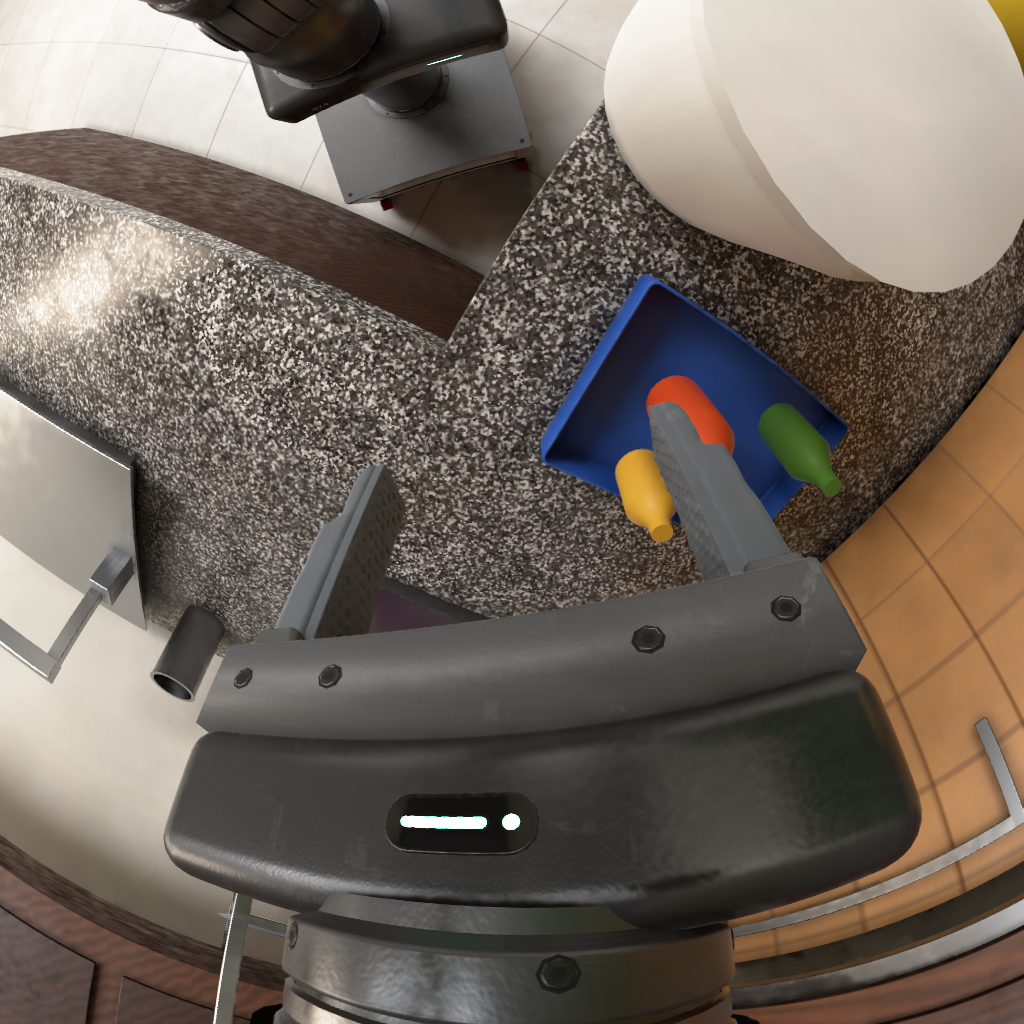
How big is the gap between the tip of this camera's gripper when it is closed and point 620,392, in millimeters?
449

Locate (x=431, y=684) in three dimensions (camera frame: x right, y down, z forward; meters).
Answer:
(-0.012, 0.025, 0.064)

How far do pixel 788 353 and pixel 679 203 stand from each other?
0.28m

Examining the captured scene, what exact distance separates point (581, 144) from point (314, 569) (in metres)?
0.50

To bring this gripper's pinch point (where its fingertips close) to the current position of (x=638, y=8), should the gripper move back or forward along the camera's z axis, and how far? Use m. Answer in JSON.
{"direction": "forward", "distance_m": 0.037}

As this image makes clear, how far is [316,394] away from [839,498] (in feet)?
2.73

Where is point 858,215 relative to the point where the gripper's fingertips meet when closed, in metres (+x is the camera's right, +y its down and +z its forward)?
(0.203, -0.158, 0.028)

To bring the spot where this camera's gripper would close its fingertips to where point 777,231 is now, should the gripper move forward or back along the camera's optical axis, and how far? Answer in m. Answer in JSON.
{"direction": "forward", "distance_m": 0.085}

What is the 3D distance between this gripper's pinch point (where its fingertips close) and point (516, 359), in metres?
0.42

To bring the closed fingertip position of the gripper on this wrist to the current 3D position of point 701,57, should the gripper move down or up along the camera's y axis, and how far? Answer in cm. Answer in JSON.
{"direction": "up", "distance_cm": 23.2}

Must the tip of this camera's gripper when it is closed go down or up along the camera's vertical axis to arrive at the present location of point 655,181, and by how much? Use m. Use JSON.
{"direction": "up", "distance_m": 0.292}

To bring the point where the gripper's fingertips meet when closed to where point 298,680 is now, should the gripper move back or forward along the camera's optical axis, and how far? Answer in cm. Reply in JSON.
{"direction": "back", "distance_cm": 8.3}

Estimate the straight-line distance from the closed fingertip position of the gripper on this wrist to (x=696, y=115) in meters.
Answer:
0.25

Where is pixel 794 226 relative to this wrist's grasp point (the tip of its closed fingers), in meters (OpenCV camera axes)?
(0.176, -0.162, 0.064)

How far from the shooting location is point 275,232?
0.72m

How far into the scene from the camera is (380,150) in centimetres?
81.9

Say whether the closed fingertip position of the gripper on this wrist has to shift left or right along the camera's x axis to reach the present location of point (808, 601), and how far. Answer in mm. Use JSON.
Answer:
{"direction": "right", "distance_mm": 40}

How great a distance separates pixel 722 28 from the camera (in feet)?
0.42

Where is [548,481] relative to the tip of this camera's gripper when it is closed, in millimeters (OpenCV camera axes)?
(49, -25, 499)

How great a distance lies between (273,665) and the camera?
0.07 metres
